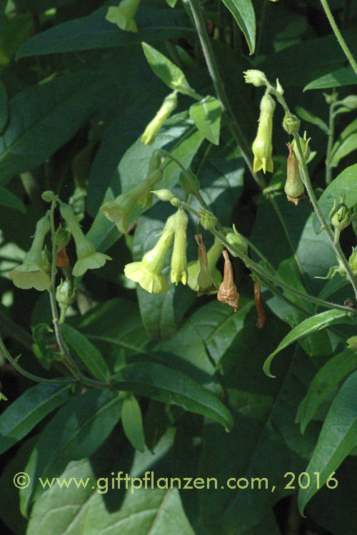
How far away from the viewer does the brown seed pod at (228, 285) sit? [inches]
Approx. 13.8in
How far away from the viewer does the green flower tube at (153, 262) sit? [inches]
Approx. 13.9in
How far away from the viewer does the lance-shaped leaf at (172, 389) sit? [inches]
Approx. 15.5in
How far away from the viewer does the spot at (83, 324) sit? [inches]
Approx. 19.1in
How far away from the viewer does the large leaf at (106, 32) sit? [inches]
Approx. 17.0in
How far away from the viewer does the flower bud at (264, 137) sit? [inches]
Approx. 13.3in
